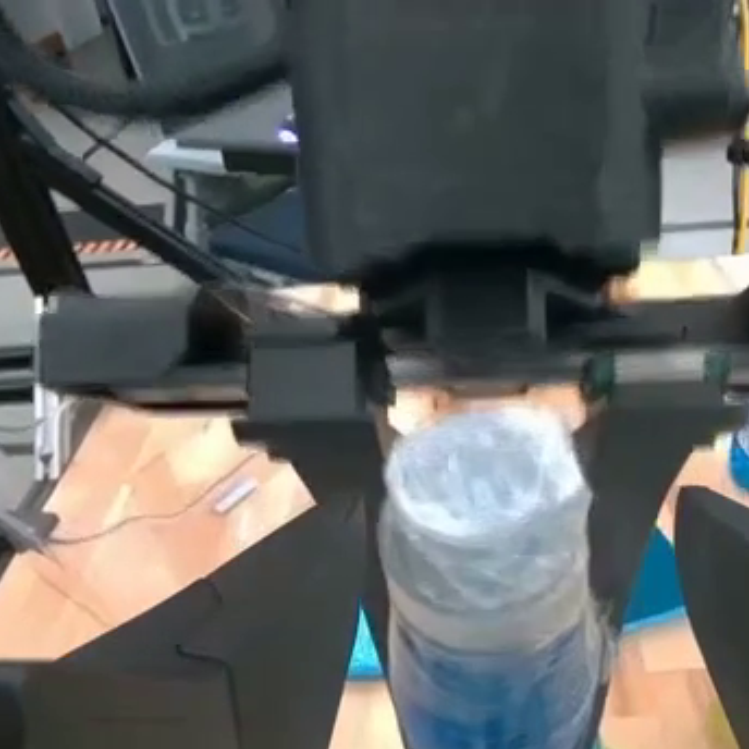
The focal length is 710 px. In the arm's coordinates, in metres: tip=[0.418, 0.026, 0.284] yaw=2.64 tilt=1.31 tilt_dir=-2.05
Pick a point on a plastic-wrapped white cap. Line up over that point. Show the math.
Plastic-wrapped white cap: at (488, 490)
Spot straight below the gripper: (527, 515)
Error right in the image ≈ -0.006 m
Error up in the image ≈ -0.008 m, after correcting for the viewing angle (in raw pixels, the point is above the landing spot)
Image right, in the arm's axes = (cos(yaw), sin(yaw)) = (cos(2.64), sin(2.64)) = (-0.877, 0.481)
Image up, in the arm's axes = (-sin(yaw), cos(yaw)) = (-0.481, -0.877)
Move = error right · image right + error up · image up = -0.006 · (-0.877, 0.481) + (-0.008) · (-0.481, -0.877) = (0.009, 0.004) m
Goal = tip + move = (0.418, 0.026) + (0.009, 0.004) = (0.427, 0.030) m
Length of the move = √(0.009² + 0.004²) = 0.010 m
Lined up before the move (within 0.02 m)? 0.010 < 0.02, so yes
